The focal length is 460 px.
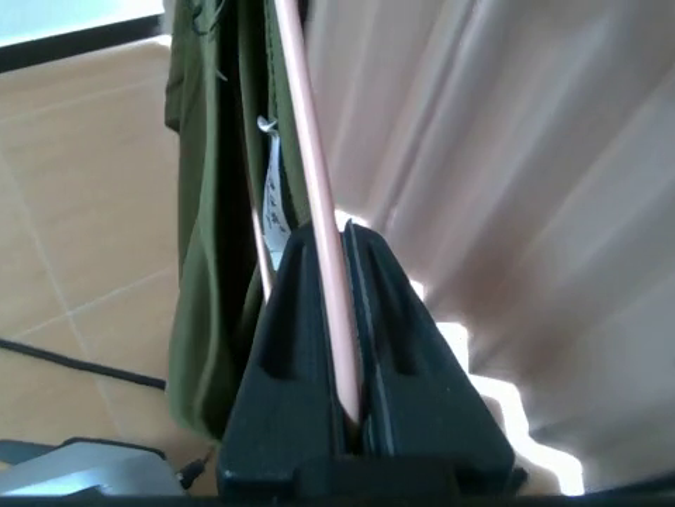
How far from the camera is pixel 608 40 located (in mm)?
627

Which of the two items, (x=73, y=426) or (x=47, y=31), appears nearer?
(x=73, y=426)

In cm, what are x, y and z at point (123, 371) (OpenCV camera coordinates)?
(-50.5, 27.8, 104.2)

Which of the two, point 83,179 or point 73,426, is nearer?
point 73,426

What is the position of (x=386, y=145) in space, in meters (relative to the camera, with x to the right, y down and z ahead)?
(0.106, -0.235, 1.020)

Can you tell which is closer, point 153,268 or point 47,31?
point 153,268

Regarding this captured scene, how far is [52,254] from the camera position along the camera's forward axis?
1.184 m

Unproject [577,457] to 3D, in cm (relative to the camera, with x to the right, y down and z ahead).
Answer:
(55.8, 47.5, 110.6)

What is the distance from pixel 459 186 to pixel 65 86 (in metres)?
1.401

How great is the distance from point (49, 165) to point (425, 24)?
1175 mm

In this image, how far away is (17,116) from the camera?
143.2 centimetres

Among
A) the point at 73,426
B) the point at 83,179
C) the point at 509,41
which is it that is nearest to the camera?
the point at 509,41

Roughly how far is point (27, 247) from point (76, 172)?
278mm

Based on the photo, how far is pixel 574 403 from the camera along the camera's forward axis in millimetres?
1031

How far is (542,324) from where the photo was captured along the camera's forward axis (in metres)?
0.983

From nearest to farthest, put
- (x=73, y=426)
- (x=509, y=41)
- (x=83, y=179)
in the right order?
1. (x=509, y=41)
2. (x=73, y=426)
3. (x=83, y=179)

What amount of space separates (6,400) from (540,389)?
4.022ft

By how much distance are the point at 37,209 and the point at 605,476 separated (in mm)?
1599

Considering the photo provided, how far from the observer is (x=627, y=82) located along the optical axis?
2.098ft

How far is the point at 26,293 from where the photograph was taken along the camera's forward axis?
1.118 m

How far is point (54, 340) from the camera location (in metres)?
1.063

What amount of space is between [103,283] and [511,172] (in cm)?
99.3

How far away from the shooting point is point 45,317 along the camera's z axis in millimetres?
1090
